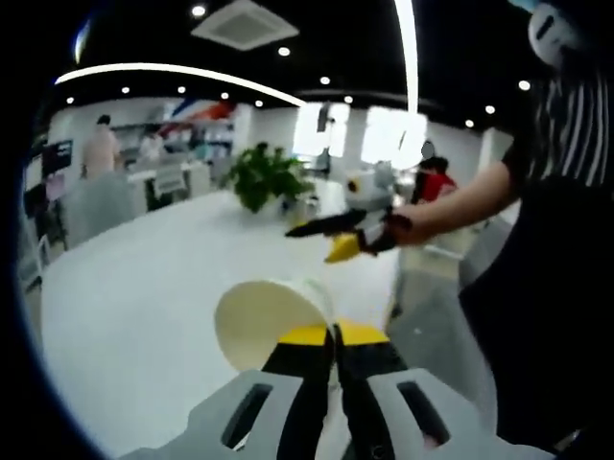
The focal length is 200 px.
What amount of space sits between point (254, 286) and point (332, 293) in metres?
0.407

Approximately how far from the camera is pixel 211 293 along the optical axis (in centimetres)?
41.5

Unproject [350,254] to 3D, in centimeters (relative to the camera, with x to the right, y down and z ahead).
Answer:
(2.8, 2.3, 25.0)

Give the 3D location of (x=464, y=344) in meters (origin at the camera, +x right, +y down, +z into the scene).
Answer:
(0.182, 0.144, 0.197)

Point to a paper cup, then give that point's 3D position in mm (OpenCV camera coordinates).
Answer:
(271, 320), at (-30, 46, 101)

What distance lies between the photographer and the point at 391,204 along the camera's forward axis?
334 mm

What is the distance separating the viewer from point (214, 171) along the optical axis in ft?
8.814

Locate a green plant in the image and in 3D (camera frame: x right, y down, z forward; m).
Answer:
[264,177], at (-0.236, -0.217, 0.714)

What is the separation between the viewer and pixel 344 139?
5.103 metres

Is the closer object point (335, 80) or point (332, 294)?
point (332, 294)

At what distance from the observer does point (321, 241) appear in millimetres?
750

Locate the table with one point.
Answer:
[126,297]

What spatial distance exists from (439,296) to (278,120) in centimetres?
635.5

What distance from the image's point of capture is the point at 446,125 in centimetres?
403.9

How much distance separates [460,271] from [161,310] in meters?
1.495

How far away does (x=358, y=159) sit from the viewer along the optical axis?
5.141 m

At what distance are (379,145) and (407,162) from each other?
2.793 ft

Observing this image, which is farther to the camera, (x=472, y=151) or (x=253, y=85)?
(x=472, y=151)

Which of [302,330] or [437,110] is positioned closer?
[302,330]

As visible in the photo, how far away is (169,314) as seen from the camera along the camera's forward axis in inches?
12.54
